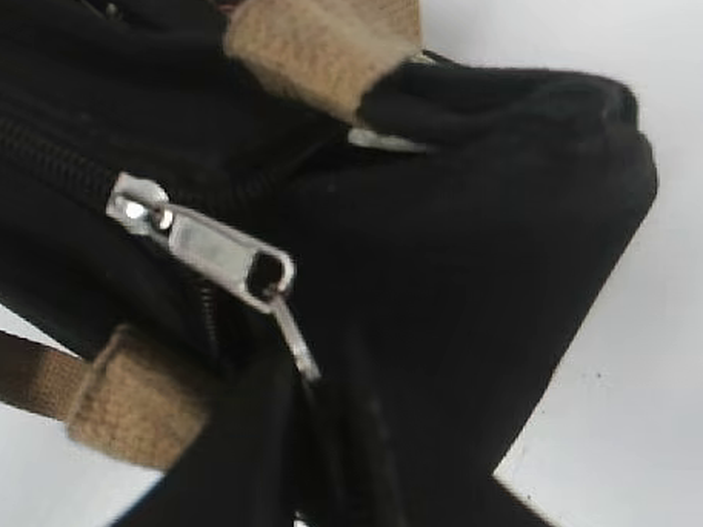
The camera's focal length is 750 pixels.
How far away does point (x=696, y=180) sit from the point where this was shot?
About 280 mm.

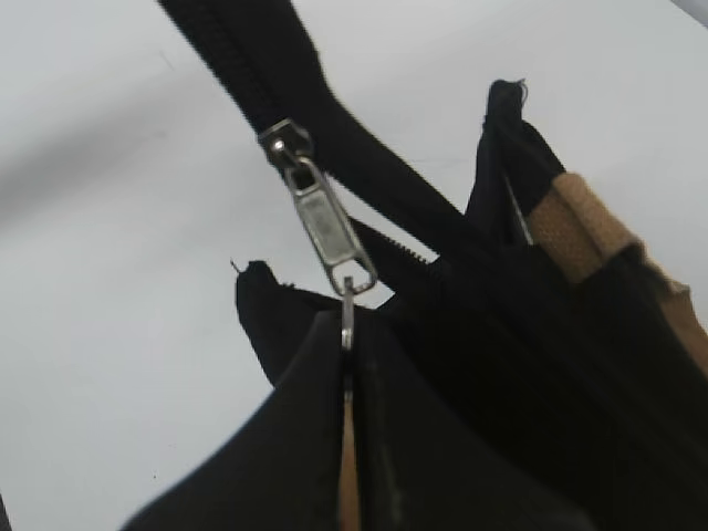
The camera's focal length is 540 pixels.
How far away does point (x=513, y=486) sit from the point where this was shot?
About 62 mm.

